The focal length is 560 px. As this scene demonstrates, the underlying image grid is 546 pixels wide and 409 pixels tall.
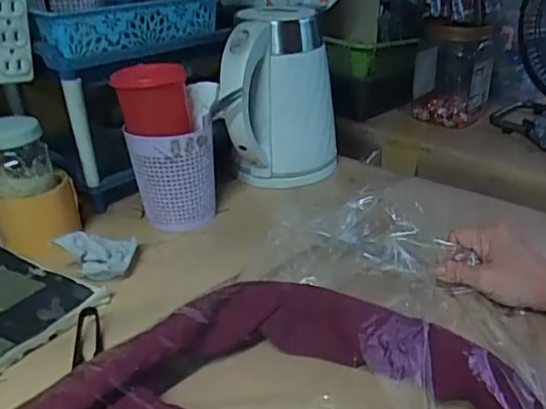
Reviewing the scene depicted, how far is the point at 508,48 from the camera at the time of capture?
40.47 inches

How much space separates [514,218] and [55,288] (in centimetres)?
53.2

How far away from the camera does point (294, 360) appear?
1.516 ft

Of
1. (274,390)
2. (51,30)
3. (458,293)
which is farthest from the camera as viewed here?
(51,30)

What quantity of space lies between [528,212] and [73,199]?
1.829ft

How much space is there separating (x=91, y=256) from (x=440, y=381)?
14.49 inches

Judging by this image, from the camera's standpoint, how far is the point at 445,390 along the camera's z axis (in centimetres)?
40.9

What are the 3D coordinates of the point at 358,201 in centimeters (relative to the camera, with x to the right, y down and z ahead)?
(9.3, -0.3, 59.1)

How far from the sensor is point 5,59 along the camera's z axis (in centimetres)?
64.8

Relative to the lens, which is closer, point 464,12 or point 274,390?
point 274,390

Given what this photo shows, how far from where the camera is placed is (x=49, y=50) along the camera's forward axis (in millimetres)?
650

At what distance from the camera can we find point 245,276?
57.0 centimetres

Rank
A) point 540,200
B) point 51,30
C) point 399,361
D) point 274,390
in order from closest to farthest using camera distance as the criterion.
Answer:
point 399,361, point 274,390, point 51,30, point 540,200

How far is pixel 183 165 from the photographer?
63.3cm

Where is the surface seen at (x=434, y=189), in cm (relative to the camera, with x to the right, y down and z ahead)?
(22.3, -2.0, 74.0)

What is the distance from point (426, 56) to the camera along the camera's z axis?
101.6cm

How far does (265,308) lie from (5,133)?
0.337 meters

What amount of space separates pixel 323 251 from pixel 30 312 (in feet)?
0.910

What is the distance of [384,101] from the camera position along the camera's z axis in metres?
1.051

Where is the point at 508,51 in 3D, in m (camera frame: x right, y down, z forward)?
(0.453, -0.293, 1.029)

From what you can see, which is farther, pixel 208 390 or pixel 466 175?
pixel 466 175

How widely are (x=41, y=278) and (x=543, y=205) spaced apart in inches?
26.53

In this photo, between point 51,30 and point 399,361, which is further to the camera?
point 51,30
